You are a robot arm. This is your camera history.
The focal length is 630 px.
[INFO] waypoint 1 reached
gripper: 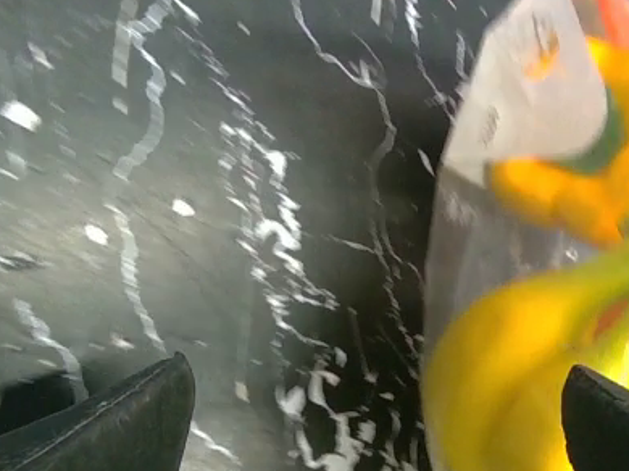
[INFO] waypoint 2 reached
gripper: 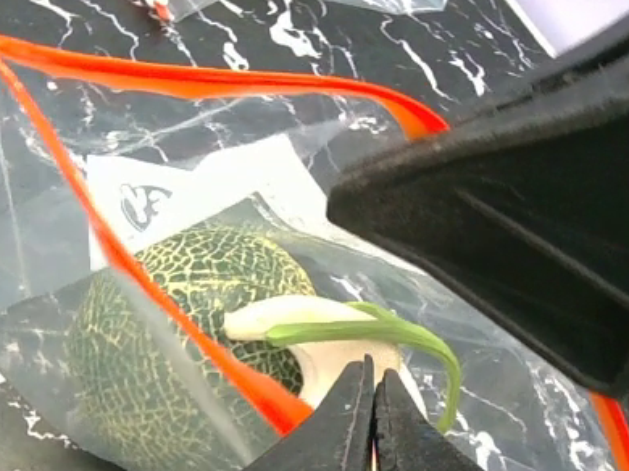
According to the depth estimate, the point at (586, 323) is 12.1 centimetres from the camera.
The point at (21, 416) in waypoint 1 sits 17.2 centimetres from the camera.
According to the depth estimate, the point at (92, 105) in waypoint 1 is 19.0 centimetres from the camera.
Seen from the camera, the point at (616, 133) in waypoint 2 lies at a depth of 10.0 centimetres.
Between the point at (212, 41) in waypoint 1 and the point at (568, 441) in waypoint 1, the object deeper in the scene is the point at (212, 41) in waypoint 1.
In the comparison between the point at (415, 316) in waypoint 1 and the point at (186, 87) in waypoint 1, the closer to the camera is the point at (186, 87) in waypoint 1.
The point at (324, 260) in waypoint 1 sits 22.5 centimetres from the camera.
